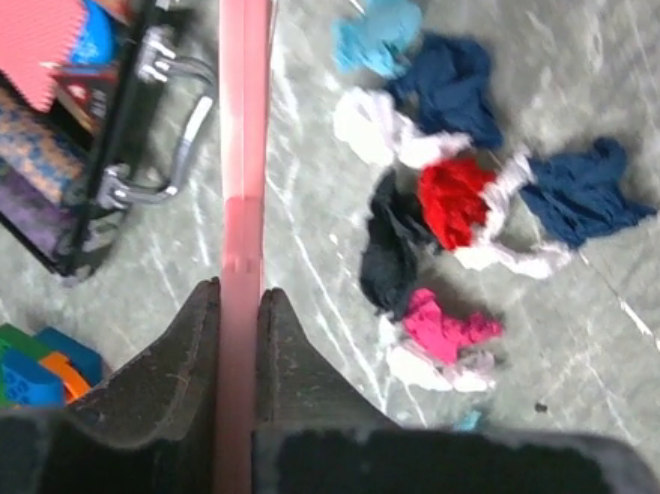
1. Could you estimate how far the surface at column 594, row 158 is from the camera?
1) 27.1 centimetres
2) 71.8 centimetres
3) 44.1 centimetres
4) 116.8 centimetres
1) 27.1 centimetres
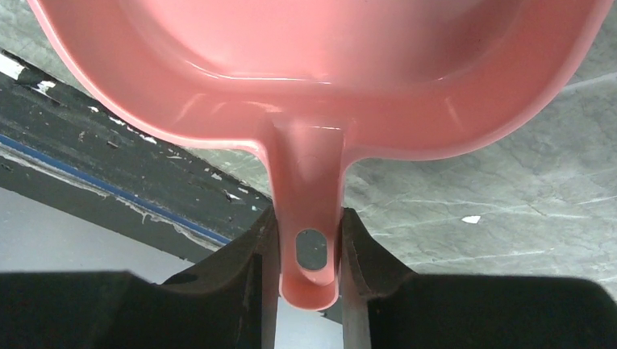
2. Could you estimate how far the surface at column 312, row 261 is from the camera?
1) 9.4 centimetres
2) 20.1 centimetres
2) 20.1 centimetres
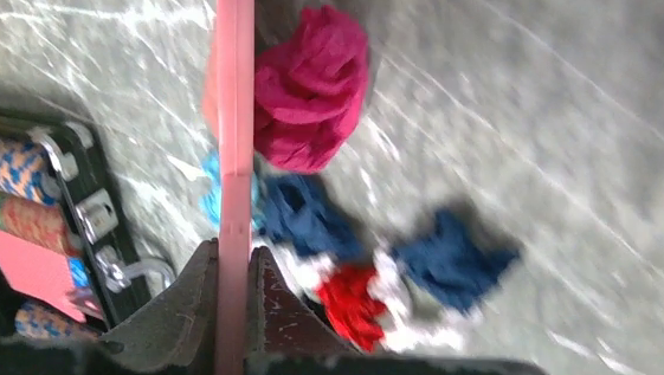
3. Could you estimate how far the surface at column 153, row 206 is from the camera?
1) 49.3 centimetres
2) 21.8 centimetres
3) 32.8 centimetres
3) 32.8 centimetres
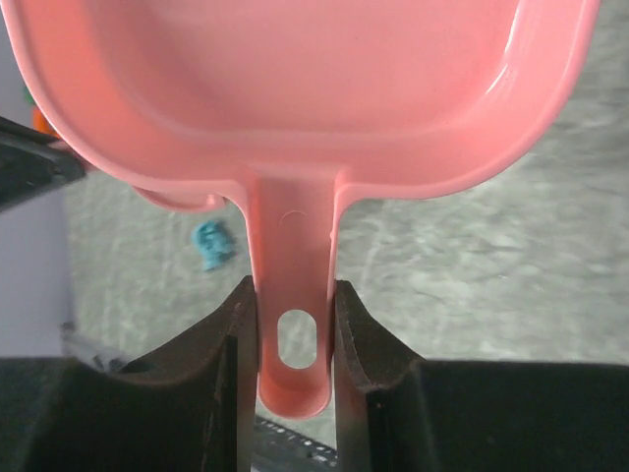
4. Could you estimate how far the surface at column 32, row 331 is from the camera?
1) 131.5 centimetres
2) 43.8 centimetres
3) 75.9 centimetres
3) 75.9 centimetres
